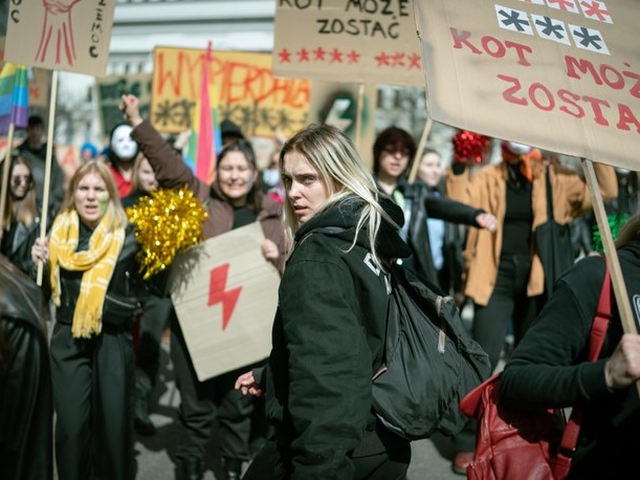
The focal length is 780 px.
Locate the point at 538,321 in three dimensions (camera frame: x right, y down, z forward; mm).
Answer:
(623, 231, 2229)

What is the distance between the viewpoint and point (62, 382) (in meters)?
4.03

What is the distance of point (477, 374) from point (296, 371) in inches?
27.5

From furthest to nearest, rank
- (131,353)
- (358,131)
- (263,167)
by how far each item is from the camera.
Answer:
(263,167)
(358,131)
(131,353)

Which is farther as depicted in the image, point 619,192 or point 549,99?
point 619,192

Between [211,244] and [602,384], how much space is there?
3025mm

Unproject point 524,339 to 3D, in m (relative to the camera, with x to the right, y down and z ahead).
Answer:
(0.58, 0.28, 2.24)

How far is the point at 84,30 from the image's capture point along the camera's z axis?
4774mm

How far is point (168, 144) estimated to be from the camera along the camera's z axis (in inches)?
190

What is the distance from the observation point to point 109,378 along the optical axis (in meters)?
4.10

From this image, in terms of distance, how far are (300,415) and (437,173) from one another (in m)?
6.06

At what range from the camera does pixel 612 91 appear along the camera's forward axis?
93.0 inches

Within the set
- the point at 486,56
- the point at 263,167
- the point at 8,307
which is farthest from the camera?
the point at 263,167

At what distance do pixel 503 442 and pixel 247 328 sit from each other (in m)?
2.55

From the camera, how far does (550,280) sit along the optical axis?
527 centimetres

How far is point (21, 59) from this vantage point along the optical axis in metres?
4.78

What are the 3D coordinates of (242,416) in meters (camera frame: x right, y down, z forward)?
(-0.46, 1.04, 4.59)

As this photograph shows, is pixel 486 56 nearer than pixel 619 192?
Yes

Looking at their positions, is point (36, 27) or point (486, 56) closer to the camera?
point (486, 56)

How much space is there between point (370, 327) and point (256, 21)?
47.7 meters

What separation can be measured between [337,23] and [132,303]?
9.07 ft

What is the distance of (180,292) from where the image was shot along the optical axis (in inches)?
180

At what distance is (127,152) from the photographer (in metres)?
7.10
